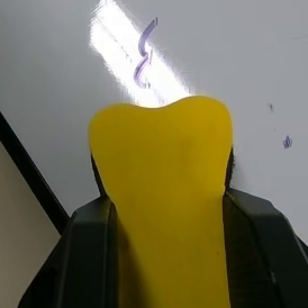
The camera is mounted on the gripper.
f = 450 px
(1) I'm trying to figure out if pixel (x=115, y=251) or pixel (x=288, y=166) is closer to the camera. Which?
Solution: pixel (x=115, y=251)
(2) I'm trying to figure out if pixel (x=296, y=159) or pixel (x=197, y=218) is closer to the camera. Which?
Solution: pixel (x=197, y=218)
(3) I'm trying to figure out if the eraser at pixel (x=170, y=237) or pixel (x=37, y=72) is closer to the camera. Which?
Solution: eraser at pixel (x=170, y=237)
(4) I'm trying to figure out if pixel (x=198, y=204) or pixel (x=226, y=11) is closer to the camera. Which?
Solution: pixel (x=198, y=204)
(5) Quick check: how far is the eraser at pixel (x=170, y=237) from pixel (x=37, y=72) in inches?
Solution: 2.7
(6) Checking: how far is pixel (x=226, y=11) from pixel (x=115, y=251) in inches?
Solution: 3.2
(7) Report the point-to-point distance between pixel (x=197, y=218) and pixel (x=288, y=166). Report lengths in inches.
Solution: 1.4
